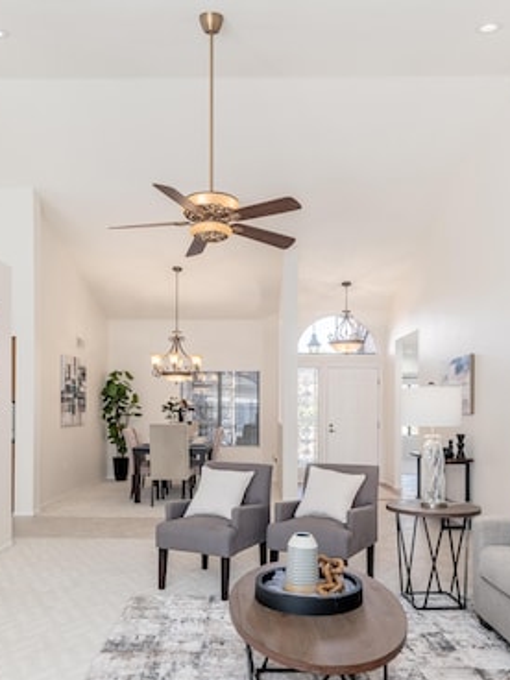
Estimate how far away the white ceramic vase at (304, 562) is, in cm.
246.5
